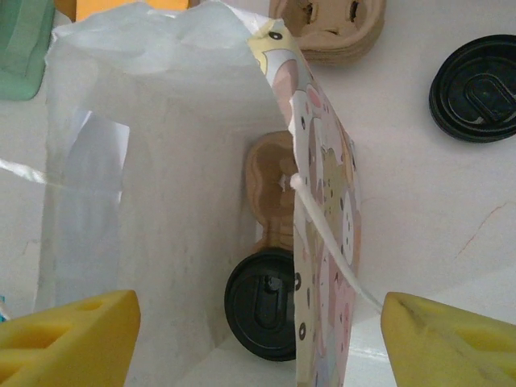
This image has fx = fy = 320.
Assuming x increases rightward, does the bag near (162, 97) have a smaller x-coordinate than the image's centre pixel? yes
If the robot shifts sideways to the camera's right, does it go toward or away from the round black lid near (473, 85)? toward
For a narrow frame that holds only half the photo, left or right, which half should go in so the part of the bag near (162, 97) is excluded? right
